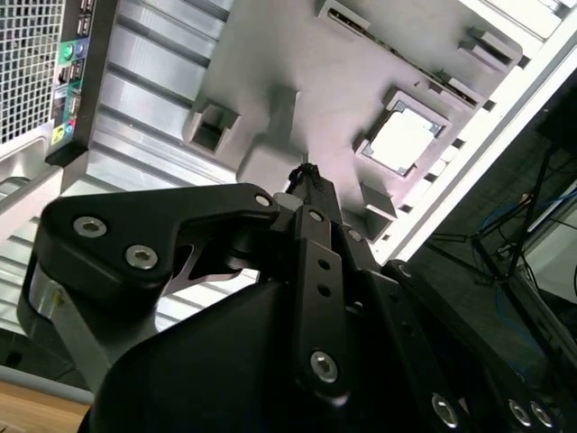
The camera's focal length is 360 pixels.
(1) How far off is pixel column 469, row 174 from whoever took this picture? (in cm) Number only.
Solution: 34.3
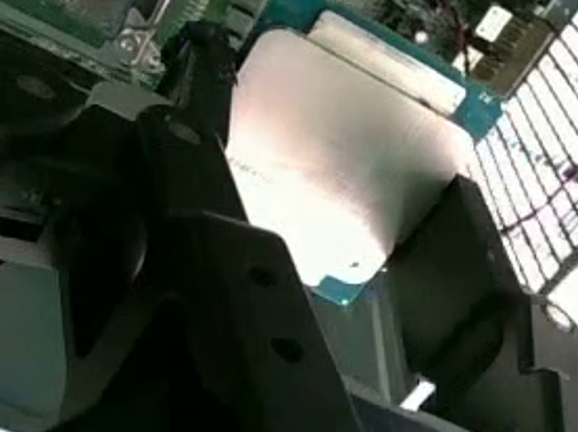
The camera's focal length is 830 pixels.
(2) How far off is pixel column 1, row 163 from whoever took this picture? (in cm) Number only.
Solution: 9.7
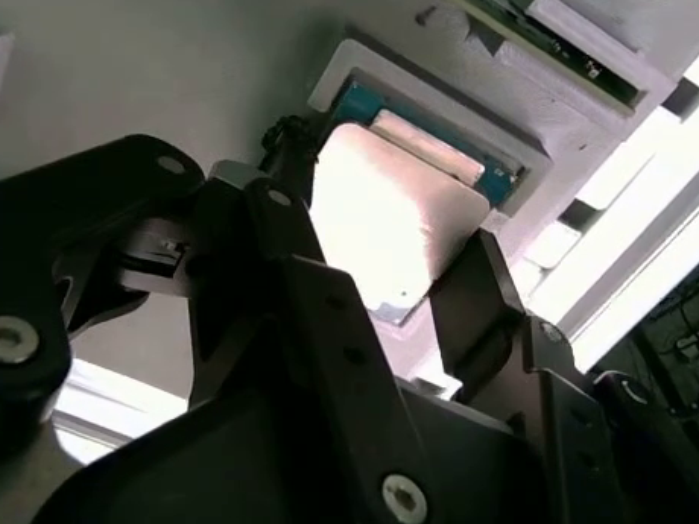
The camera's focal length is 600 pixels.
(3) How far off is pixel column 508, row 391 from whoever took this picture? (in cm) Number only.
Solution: 11.1
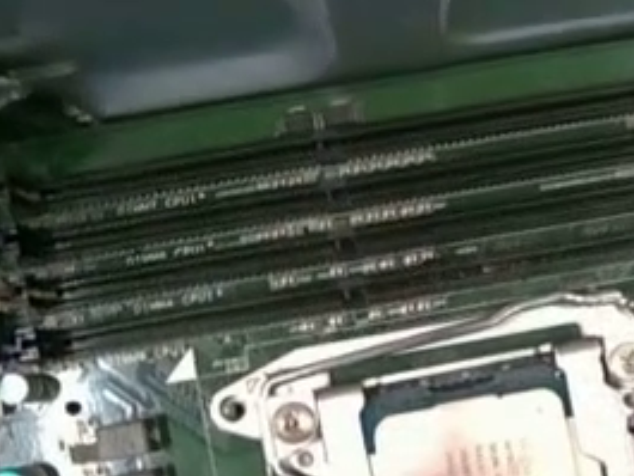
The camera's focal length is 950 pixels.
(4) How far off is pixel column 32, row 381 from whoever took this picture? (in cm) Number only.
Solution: 20.2
